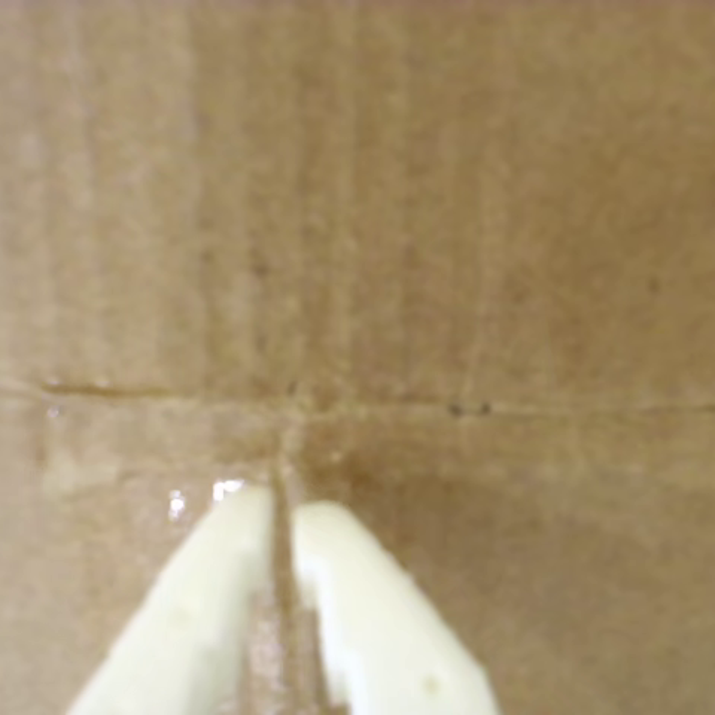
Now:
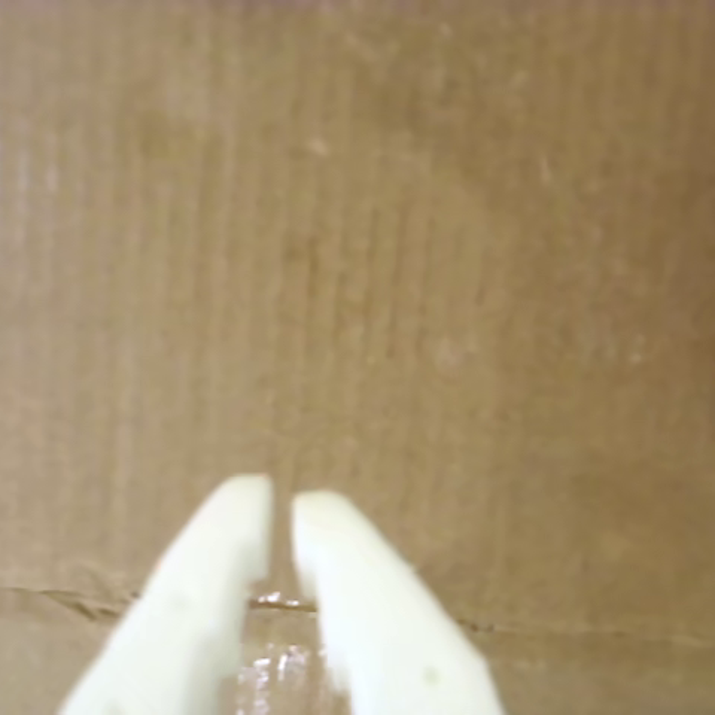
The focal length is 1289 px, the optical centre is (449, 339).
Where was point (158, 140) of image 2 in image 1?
out of view
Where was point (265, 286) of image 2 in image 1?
out of view
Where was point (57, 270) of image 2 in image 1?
out of view
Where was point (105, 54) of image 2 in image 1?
out of view
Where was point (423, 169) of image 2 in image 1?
out of view
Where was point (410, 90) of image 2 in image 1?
out of view
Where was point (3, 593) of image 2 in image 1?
out of view
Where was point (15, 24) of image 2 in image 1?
out of view
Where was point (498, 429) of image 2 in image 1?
[477, 32]
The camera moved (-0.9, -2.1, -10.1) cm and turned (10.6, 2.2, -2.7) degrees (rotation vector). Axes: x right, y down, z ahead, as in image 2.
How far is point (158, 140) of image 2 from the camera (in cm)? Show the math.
Match in image 1: out of view, so can't triangulate
Depth by eye ~ 20.2 cm
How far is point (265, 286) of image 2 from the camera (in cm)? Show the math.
Match in image 1: out of view, so can't triangulate
Depth by eye ~ 20.7 cm
